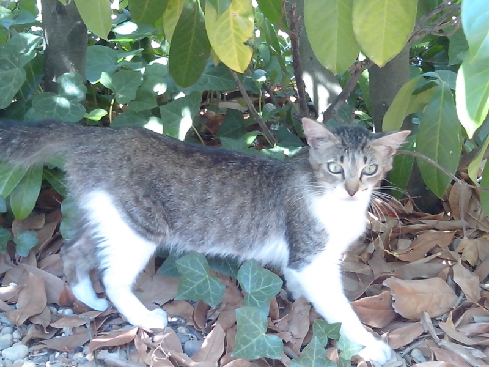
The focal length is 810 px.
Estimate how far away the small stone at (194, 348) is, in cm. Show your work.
Edges: (183, 345), (201, 345)
Real span ≈ 2.0 cm
Span in the image = 201 - 183 = 18 px
Depth = focal length × real span / span in the image = 810 × 2.0 / 18 = 90.0 cm
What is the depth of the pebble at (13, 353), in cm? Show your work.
Edges: (2, 355), (28, 349)
Real span ≈ 2.9 cm
Span in the image = √((28 - 2)² + (355 - 349)²) = 27 px
Depth = focal length × real span / span in the image = 810 × 2.9 / 27 = 87.0 cm
